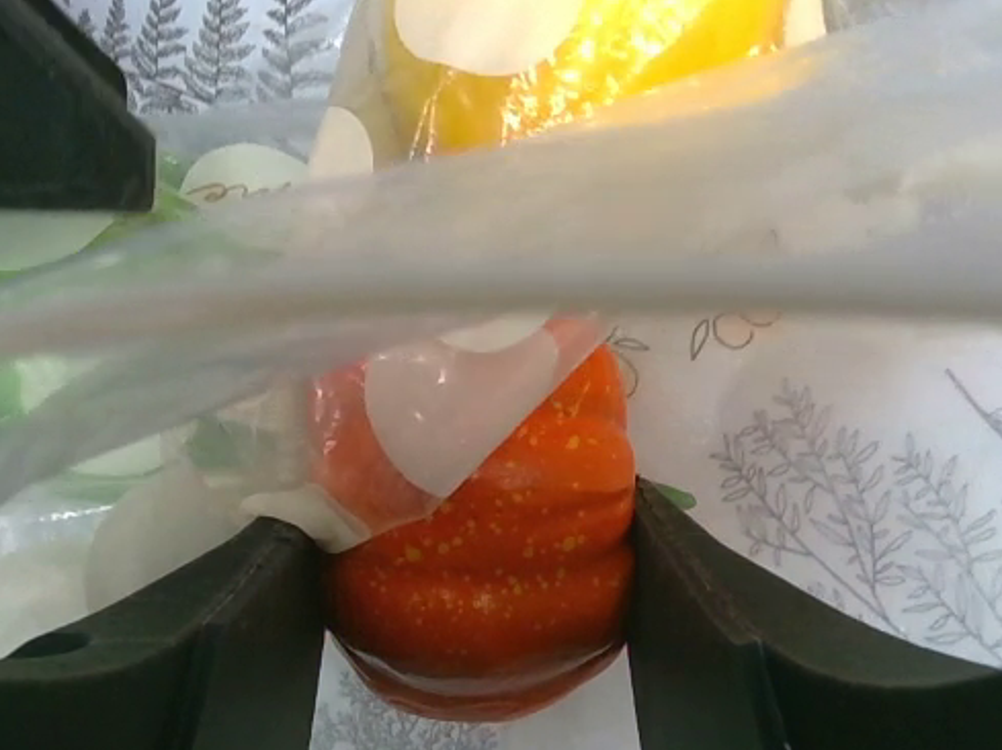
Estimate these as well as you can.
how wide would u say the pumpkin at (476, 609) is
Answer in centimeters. Probably around 5.3 centimeters.
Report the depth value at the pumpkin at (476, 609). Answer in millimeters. It's about 117 millimeters away.
